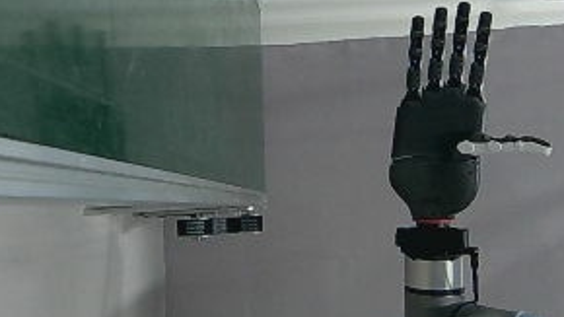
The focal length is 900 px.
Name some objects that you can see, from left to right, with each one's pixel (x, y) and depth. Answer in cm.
black plastic part: [430, 242]; 109.0 cm
black plastic part: [432, 189]; 111.0 cm

